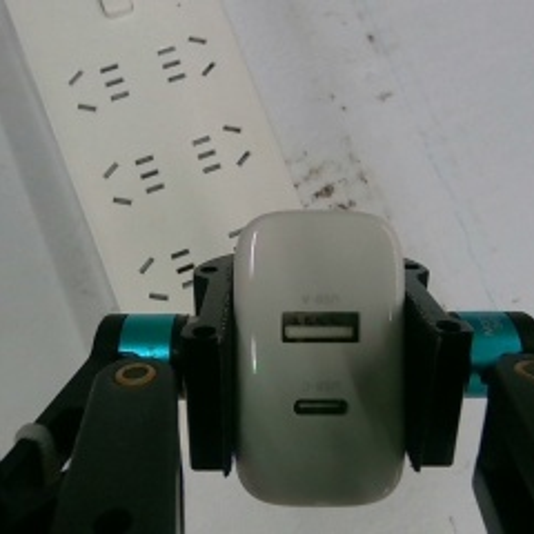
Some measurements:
If y coordinates were measured upward from the bottom edge of the photo, which of the power strip located at (174, 163) or the white plug adapter located at (319, 259) would have the larger y?
A: the power strip
B: the white plug adapter
=> A
If a cover slid in from the right edge of the image, would the white plug adapter located at (319, 259) be hidden after or before the power strip located at (174, 163)?
A: before
B: after
=> A
If the white plug adapter located at (319, 259) shifted slightly left in the frame, would the horizontal distance between the white plug adapter located at (319, 259) and the power strip located at (174, 163) shrink?
A: yes
B: no
=> A
With fake shallow focus locked on the nearest part of the scene, which of the white plug adapter located at (319, 259) or the power strip located at (174, 163) would look crisper?
A: the white plug adapter
B: the power strip
=> A
